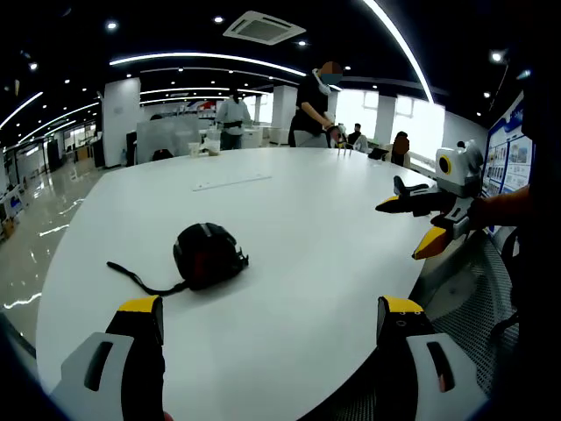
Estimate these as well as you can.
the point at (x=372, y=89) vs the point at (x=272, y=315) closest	the point at (x=272, y=315)
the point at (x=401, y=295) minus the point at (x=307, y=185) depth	-42.7 centimetres
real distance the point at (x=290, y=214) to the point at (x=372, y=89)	642.8 centimetres
